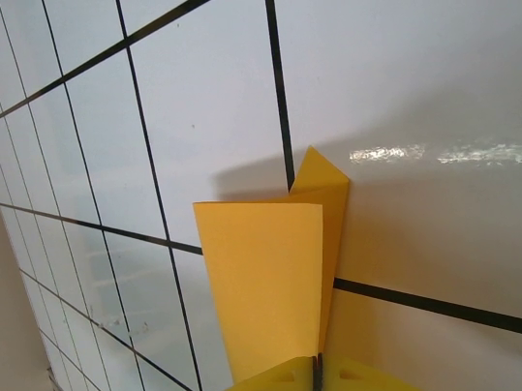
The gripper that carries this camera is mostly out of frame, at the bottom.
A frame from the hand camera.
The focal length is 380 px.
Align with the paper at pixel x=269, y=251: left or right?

left

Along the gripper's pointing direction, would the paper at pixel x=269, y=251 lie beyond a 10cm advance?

nope

